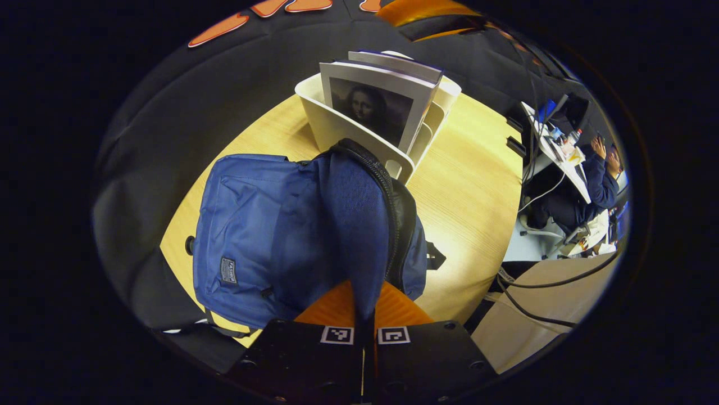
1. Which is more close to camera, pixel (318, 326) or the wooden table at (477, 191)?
pixel (318, 326)
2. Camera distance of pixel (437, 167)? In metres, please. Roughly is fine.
0.37 metres
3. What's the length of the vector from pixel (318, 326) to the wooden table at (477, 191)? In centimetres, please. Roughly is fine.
42 centimetres
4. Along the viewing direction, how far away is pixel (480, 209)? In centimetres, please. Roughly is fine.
34 centimetres
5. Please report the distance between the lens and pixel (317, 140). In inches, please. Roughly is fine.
13 inches
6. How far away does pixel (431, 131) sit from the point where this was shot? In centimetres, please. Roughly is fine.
25 centimetres
